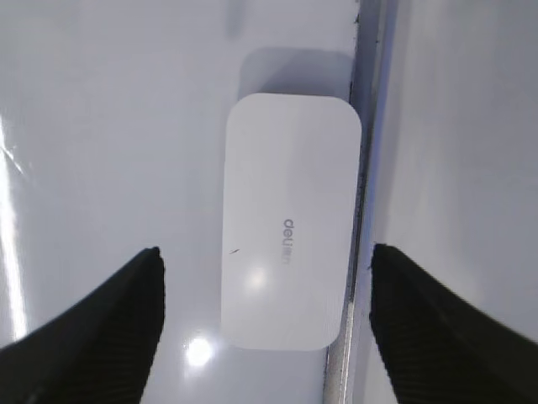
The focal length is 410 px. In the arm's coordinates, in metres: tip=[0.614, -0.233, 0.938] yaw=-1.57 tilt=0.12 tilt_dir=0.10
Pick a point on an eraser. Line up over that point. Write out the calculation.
Eraser: pixel (290, 220)
Where the gripper would land: (265, 195)
Offset right in the image ≈ 0.011 m
Offset up in the image ≈ -0.012 m
Image right, in the arm's axes = (cos(yaw), sin(yaw)) = (cos(-1.57), sin(-1.57)) = (0.001, -1.000)
Image up, in the arm's axes = (-sin(yaw), cos(yaw)) = (1.000, 0.001)
Move = offset right · image right + offset up · image up = 0.011 · (0.001, -1.000) + (-0.012) · (1.000, 0.001) = (-0.012, -0.011) m
Target = tip + move = (0.614, -0.233) + (-0.012, -0.011) = (0.602, -0.244) m
Length of the move = √((-0.012)² + (-0.011)²) = 0.016 m
Lined up before moving (within 0.02 m)? 0.016 < 0.02, so yes
